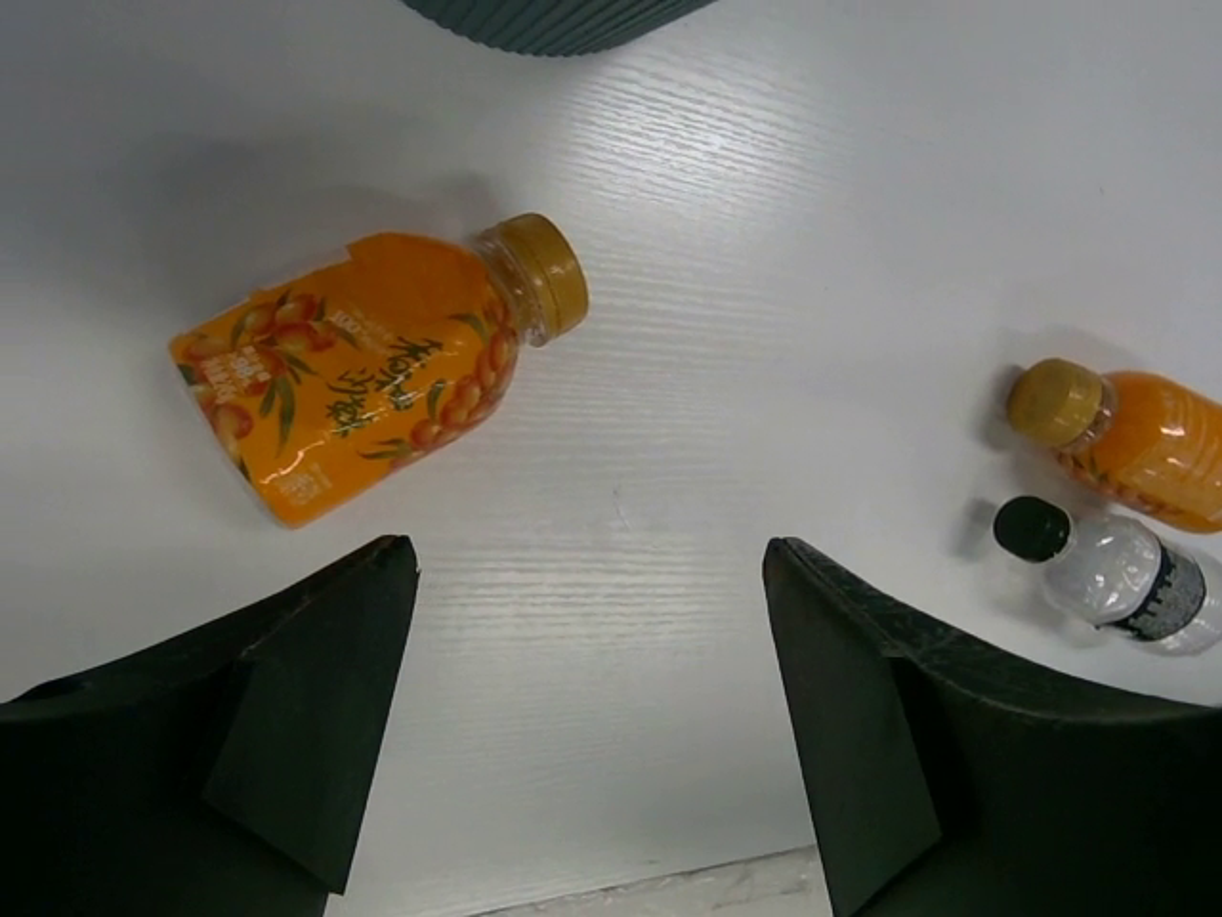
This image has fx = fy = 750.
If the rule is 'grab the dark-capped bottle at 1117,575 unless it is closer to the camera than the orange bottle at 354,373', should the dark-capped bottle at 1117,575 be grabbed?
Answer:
Yes.
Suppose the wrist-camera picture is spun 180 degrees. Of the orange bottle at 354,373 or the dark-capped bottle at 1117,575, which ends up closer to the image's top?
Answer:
The dark-capped bottle.
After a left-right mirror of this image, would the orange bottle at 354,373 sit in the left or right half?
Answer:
Right.
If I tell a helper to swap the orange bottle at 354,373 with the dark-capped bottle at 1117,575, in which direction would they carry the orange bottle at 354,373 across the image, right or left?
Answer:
Right.
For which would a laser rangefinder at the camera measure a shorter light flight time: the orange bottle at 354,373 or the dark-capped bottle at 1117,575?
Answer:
The orange bottle.
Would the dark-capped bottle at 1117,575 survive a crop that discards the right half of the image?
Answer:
No.
